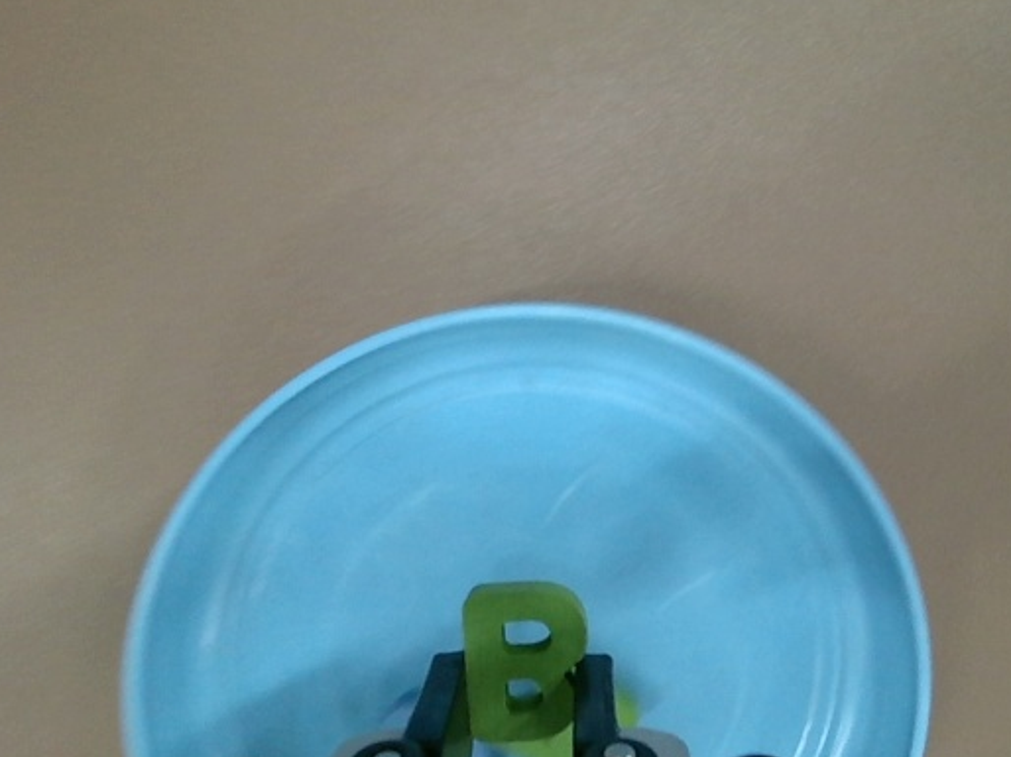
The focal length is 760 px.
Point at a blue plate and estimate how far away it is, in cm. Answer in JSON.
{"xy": [591, 449], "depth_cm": 19.9}
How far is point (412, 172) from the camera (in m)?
0.196
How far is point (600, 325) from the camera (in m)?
0.177
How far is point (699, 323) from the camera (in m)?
0.202
